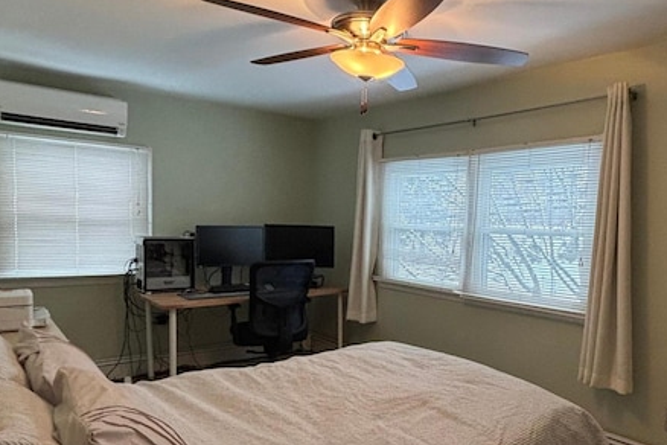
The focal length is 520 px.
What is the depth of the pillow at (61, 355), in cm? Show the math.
Edges: (21, 328), (60, 401)
Actual size: about 28.8 cm
Apparent size = sqrt((60 - 21)^2 + (401 - 328)^2) = 83 px
Distance = focal length * actual size / apparent size = 520 * 28.8 / 83 = 180.4 cm
